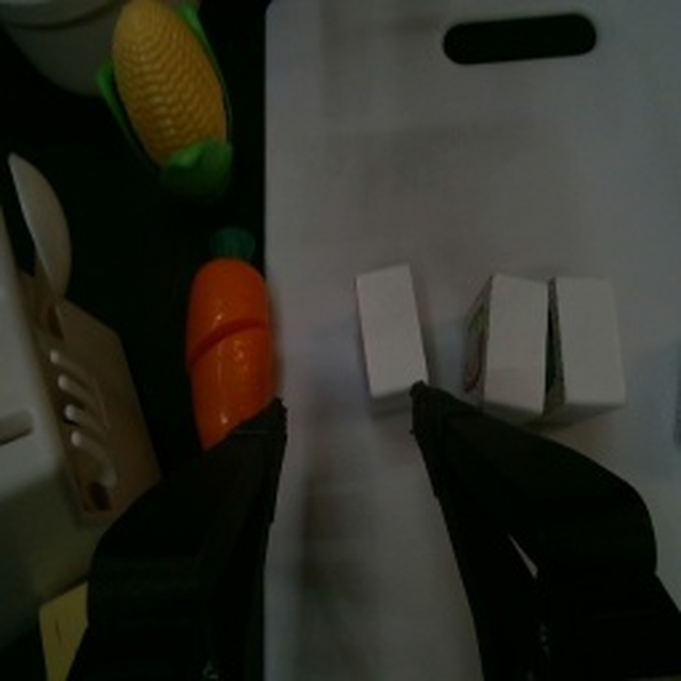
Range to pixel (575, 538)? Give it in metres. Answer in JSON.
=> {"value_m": 0.071}
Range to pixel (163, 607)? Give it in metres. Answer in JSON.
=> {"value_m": 0.069}
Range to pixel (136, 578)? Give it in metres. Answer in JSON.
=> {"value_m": 0.069}
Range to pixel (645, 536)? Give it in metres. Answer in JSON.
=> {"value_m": 0.072}
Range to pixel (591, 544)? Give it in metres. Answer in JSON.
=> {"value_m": 0.071}
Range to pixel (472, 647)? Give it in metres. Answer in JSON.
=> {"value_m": 0.162}
